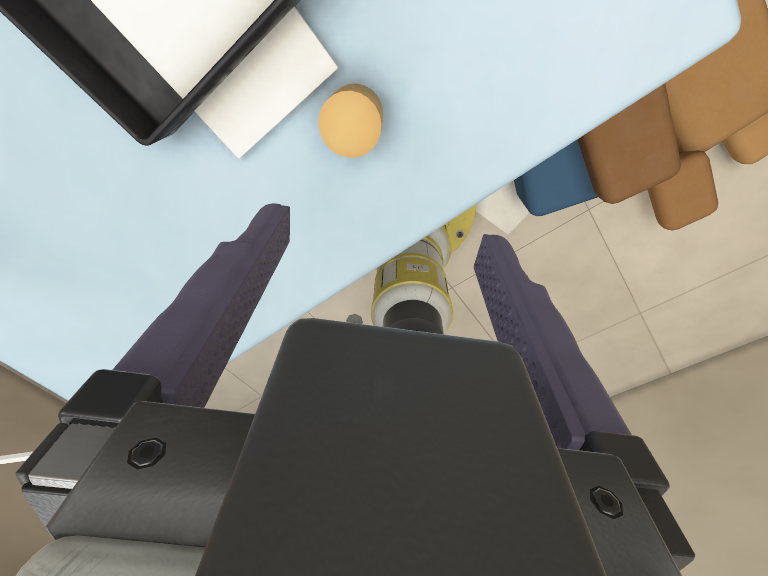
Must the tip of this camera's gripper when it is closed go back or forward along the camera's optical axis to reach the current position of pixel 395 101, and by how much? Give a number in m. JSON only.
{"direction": "forward", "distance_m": 0.217}

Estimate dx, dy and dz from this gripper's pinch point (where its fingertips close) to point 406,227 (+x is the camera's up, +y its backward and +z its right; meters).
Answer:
(0.049, -0.290, 0.026)

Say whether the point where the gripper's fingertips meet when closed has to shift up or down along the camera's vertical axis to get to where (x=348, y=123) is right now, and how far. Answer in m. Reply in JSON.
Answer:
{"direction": "up", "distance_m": 0.121}

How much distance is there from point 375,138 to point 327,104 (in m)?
0.049

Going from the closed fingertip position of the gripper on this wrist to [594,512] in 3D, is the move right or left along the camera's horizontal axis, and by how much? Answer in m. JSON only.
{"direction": "right", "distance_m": 0.030}

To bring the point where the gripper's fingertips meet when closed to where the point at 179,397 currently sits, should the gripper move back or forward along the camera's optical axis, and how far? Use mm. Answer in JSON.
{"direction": "back", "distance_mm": 88}

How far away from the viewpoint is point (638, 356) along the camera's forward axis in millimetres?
1555

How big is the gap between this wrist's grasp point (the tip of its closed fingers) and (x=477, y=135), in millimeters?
284

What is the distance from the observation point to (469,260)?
1.342 metres

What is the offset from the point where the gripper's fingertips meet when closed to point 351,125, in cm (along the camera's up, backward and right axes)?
(12.0, -17.2, -2.9)

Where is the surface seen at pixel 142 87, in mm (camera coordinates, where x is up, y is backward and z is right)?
(195, -379, -234)

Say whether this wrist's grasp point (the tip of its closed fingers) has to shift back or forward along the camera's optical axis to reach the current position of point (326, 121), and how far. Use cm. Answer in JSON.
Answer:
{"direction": "forward", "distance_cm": 17.2}

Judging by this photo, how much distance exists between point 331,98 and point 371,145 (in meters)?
0.051

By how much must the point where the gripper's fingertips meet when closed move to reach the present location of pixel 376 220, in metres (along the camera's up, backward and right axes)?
(0.057, -0.287, -0.009)

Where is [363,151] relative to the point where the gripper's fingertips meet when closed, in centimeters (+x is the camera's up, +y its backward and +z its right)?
(10.3, -18.8, -1.9)

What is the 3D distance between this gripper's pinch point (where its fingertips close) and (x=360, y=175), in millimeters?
279

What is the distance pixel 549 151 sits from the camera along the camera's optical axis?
40.6 centimetres

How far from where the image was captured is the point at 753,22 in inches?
33.39

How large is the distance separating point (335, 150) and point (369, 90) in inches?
2.71

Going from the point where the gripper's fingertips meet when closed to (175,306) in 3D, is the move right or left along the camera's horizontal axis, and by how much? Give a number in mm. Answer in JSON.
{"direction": "left", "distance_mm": 53}
